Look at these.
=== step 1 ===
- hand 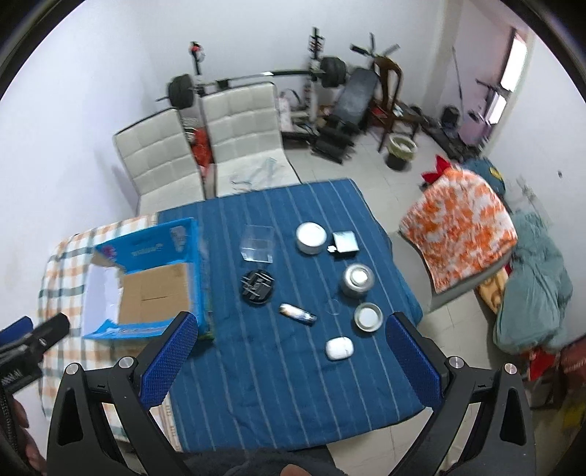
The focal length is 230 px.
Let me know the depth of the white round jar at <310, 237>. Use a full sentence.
From the viewpoint of this photo, the white round jar at <310, 237> is 53.4 cm away.
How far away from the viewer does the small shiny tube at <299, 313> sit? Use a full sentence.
The scene depth at the small shiny tube at <299, 313> is 47.0 cm.
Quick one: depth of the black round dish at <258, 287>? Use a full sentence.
The photo places the black round dish at <258, 287> at a depth of 48.4 cm.
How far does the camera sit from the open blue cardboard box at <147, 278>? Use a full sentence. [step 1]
The distance from the camera to the open blue cardboard box at <147, 278> is 51.2 cm.
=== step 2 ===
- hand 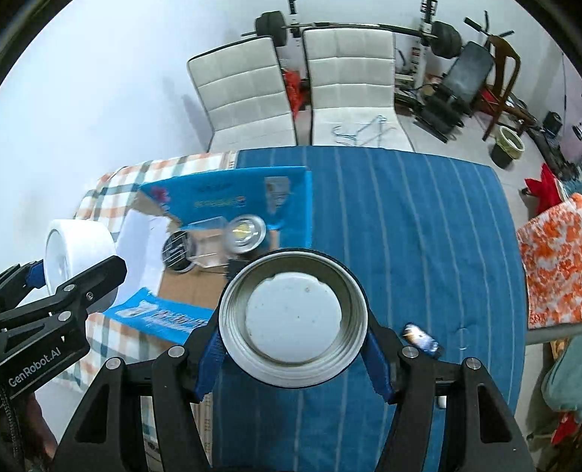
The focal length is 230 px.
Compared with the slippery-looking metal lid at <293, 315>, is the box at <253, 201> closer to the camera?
Nope
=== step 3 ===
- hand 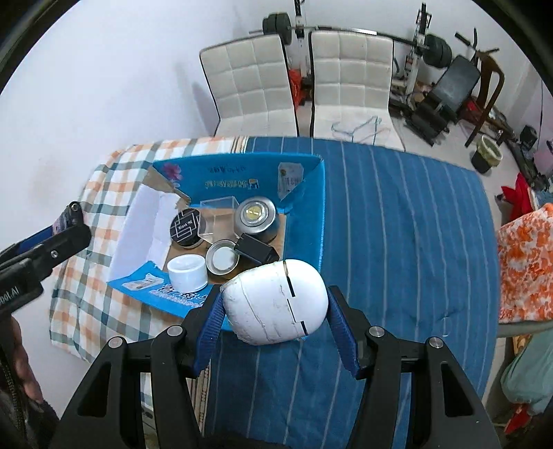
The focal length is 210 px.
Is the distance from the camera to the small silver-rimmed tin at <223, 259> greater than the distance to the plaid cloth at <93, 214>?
Nope
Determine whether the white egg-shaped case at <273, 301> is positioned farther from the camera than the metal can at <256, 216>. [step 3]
Nope
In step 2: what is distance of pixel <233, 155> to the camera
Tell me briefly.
The camera sees pixel <233, 155> at a depth of 50.0 cm.
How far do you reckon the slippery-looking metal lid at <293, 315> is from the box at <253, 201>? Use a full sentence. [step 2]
The distance of the slippery-looking metal lid at <293, 315> from the box at <253, 201> is about 30.1 cm.
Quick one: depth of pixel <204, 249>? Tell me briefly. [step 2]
Pixel <204, 249> sits 41.1 cm from the camera.
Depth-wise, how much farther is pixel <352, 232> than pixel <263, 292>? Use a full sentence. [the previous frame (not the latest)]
Subtracting the depth of pixel <263, 292> from that of pixel <352, 232> gives 28.4 cm.
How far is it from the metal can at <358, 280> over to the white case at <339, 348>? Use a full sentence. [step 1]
The real-world distance between the metal can at <358, 280> and the white case at <339, 348> is approximately 14.9 cm.
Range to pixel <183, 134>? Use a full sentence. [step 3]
Relative to the camera, pixel <183, 134> sits at a depth of 96.7 cm.
